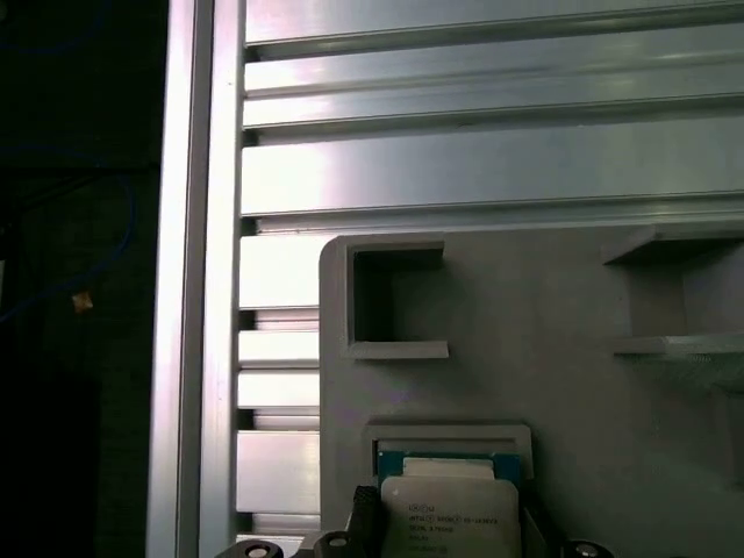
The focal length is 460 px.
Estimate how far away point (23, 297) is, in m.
1.106
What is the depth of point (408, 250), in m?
0.146
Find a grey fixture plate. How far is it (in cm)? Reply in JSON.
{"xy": [526, 308], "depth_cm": 17.2}
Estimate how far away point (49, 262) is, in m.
1.123
